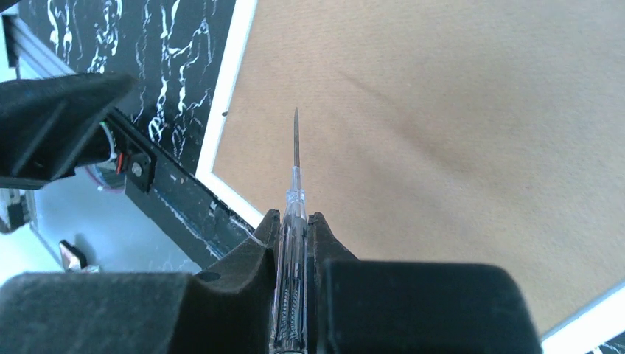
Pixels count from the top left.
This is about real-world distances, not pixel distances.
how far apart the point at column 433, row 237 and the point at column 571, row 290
roughly 86 mm

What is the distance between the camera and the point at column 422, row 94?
roughly 210 mm

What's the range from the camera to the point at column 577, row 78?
roughly 167 mm

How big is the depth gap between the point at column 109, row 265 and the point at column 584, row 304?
roughly 441 mm

